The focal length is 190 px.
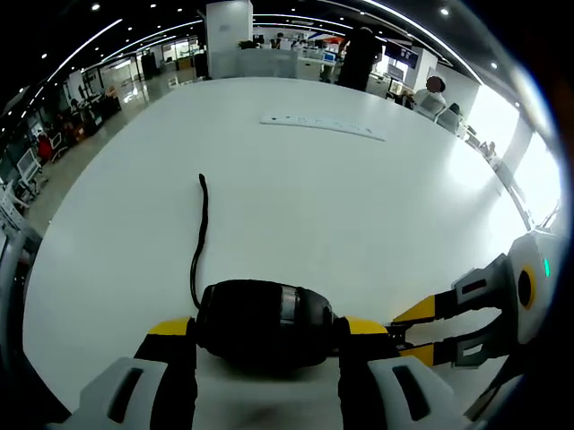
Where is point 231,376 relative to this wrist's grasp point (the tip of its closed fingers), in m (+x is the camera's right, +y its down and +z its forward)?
(-0.041, 0.068, 0.005)

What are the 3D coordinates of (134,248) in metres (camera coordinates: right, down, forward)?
(-0.173, 0.026, 0.183)

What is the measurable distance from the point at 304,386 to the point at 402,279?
0.152 m

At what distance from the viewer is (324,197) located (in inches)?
9.25

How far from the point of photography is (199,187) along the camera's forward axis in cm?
23.8

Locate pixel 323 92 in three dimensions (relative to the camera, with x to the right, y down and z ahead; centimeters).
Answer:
(16.4, -47.2, 52.9)

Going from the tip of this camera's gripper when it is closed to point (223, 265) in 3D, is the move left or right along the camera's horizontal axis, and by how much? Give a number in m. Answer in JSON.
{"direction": "left", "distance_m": 0.056}

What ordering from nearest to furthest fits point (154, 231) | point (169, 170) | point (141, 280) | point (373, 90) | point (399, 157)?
point (141, 280)
point (154, 231)
point (169, 170)
point (399, 157)
point (373, 90)

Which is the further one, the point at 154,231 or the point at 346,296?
the point at 154,231

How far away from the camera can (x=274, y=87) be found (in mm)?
534

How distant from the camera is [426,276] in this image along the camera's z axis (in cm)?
17.5

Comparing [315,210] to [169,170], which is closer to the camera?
[315,210]

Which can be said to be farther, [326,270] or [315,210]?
[315,210]

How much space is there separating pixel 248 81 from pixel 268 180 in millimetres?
648

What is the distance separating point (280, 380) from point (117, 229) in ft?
0.877

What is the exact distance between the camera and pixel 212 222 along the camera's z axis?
0.207m

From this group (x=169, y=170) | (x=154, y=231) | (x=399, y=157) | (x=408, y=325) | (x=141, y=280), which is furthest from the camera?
(x=399, y=157)

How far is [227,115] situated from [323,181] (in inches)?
11.62

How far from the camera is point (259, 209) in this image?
220 mm

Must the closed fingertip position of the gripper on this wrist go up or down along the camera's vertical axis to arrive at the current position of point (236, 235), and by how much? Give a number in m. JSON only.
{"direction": "up", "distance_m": 0.050}

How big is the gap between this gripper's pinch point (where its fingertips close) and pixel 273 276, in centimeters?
6.2

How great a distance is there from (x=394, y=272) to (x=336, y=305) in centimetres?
8.1

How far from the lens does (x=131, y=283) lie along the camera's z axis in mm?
159

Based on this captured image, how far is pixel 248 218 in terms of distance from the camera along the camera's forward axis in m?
0.213

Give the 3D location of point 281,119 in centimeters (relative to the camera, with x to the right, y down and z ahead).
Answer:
(1.0, -23.2, 36.2)

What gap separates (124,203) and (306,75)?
2960 millimetres

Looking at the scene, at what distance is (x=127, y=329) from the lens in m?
0.130
